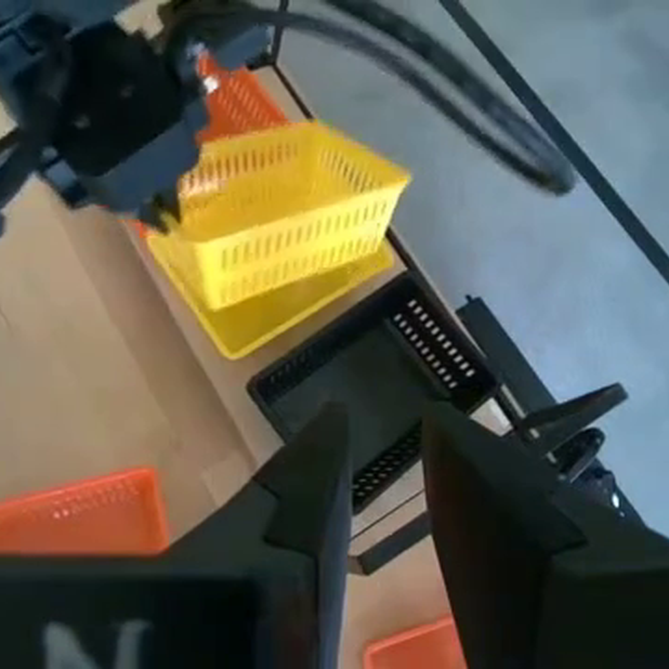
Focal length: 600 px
How far is the orange basket at (97, 517) from the tool's pointing line, up or down, in the wrist camera image? Answer in a sentence. -> Moving 22.2 cm down aligns it.
gripper has to go right for the yellow basket at (290, 194)? -> nope
How far in the gripper's pointing direction does the orange basket at (97, 517) lie beyond the fingertips? Tell me briefly. -> Around 26.3 cm to go.
Is the orange basket at (97, 517) right of the gripper or left of it? Tell me briefly. -> Going by the photo, left.
Tell me the sideways distance I'd have to cover to line up with the black basket at (389, 359). Tell me briefly. -> Just about 4.8 cm to the right.
What's the forward offset of the yellow basket at (290, 194) from the fingertips along the tool axis? Tell me briefly. -> 39.7 cm forward.
